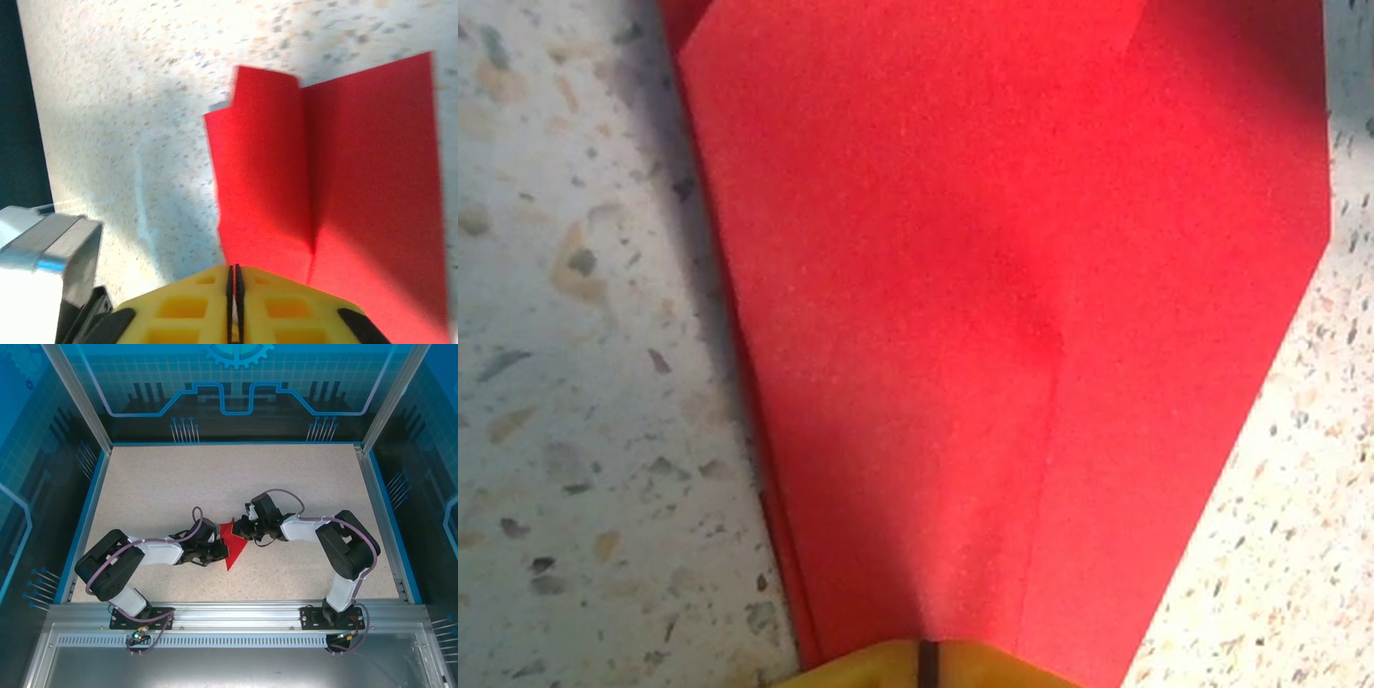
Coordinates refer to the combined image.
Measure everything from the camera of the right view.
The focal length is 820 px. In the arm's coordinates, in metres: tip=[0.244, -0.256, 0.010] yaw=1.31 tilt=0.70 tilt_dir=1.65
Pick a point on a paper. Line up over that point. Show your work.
Paper: at (1003, 258)
Spot straight below the gripper: (913, 673)
Error right in the image ≈ 0.009 m
Error up in the image ≈ 0.048 m
Image right, in the arm's axes = (cos(yaw), sin(yaw)) = (cos(1.31), sin(1.31)) = (0.258, 0.966)
Image up, in the arm's axes = (-sin(yaw), cos(yaw)) = (-0.966, 0.258)
Move = error right × image right + error up × image up = 0.009 × (0.258, 0.966) + 0.048 × (-0.966, 0.258) = (-0.044, 0.021) m
Target = tip + move = (0.244, -0.256) + (-0.044, 0.021) = (0.200, -0.235) m
Length of the move = √((-0.044)² + 0.021²) = 0.049 m
Lined up already (within 0.02 m)? 0.049 ≥ 0.02, so no
